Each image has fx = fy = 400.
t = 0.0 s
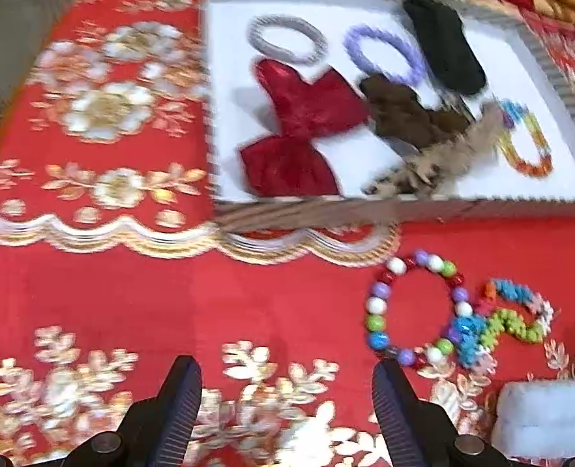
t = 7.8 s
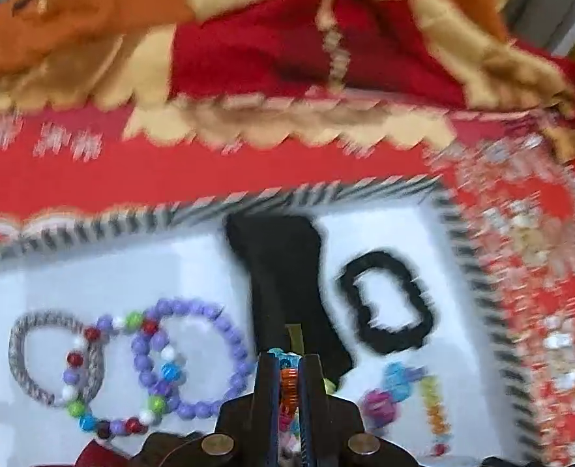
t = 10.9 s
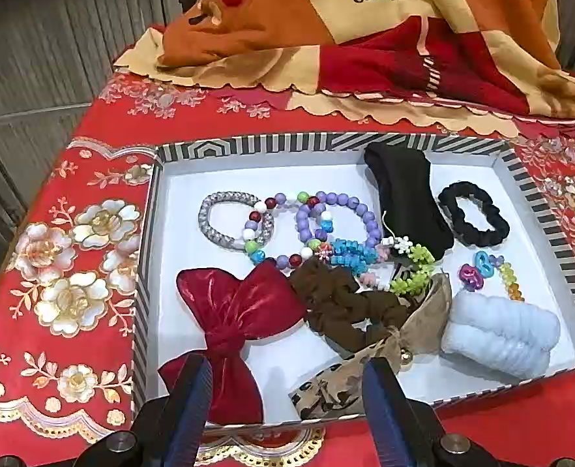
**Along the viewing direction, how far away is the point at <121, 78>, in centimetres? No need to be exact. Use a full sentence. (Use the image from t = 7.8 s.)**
The point at <121, 78> lies at roughly 28 cm from the camera.

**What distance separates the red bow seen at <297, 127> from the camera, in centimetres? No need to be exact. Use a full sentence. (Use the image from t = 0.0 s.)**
Looking through the camera, the red bow seen at <297, 127> is about 23 cm away.

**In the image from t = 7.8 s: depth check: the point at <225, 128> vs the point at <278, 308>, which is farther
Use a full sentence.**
Of the point at <225, 128> and the point at <278, 308>, the one with the larger depth is the point at <225, 128>.

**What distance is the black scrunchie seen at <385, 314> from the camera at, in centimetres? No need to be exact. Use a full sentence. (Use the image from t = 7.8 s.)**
Looking through the camera, the black scrunchie seen at <385, 314> is about 24 cm away.

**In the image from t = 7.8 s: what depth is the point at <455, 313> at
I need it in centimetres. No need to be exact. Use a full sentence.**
Measured from the camera, the point at <455, 313> is 25 cm away.

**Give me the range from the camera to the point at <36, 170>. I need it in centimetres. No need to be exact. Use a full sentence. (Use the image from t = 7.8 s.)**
The range from the camera to the point at <36, 170> is 25 cm.

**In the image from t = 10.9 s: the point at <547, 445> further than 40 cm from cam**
No.

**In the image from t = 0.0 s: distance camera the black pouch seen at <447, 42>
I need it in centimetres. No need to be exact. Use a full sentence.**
The z-distance from the camera to the black pouch seen at <447, 42> is 28 cm.

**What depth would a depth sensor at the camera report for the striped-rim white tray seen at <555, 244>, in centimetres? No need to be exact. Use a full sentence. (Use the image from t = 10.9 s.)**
The estimated depth of the striped-rim white tray seen at <555, 244> from the camera is 29 cm.

